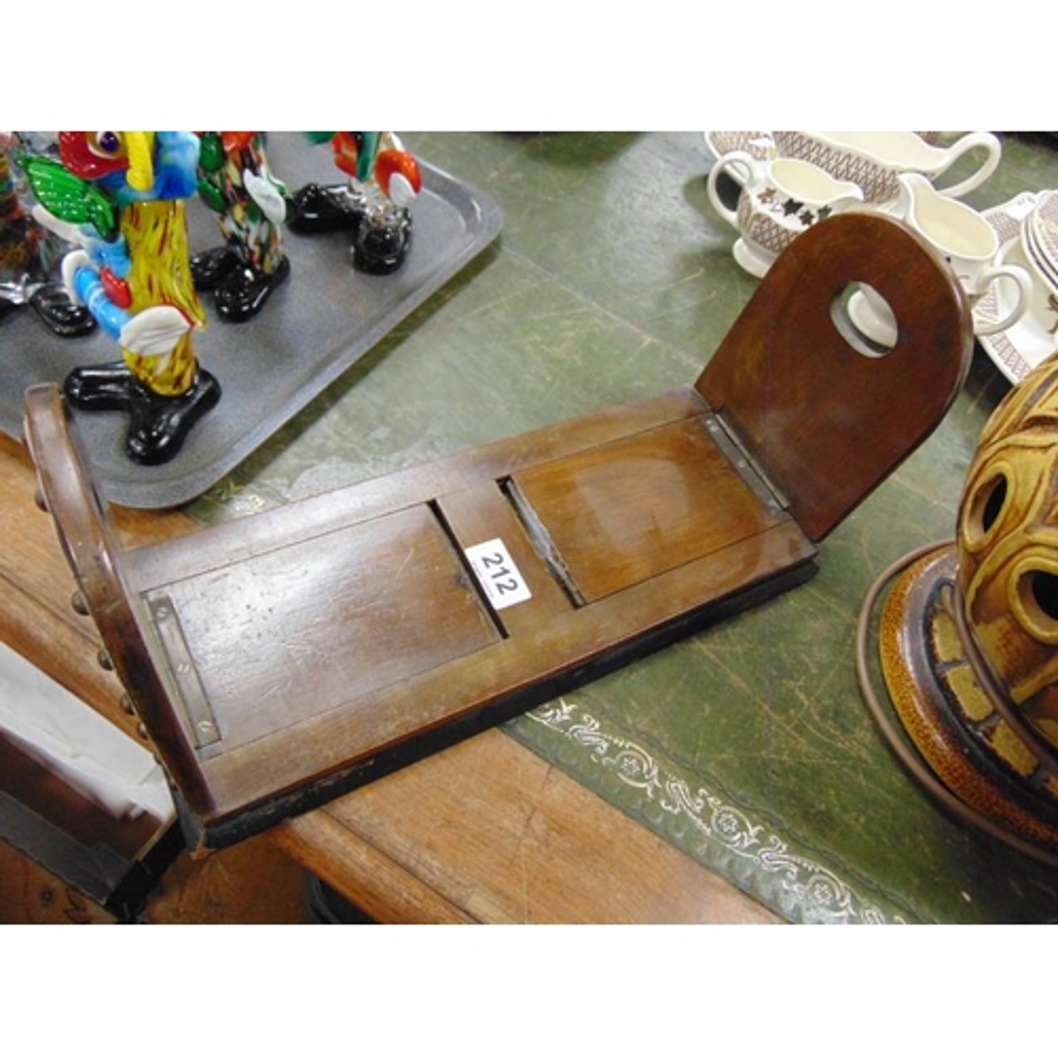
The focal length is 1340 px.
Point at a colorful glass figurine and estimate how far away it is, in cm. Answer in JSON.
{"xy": [134, 276], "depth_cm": 77.0}
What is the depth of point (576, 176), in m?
1.12
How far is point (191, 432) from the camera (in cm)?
84.6
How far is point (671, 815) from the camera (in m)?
0.75
